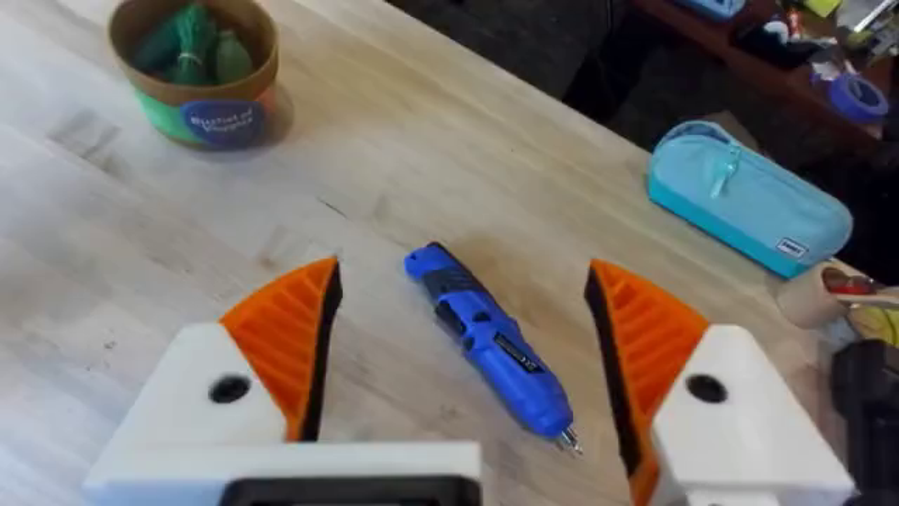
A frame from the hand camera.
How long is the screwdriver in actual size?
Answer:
0.225 m
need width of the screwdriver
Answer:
0.049 m
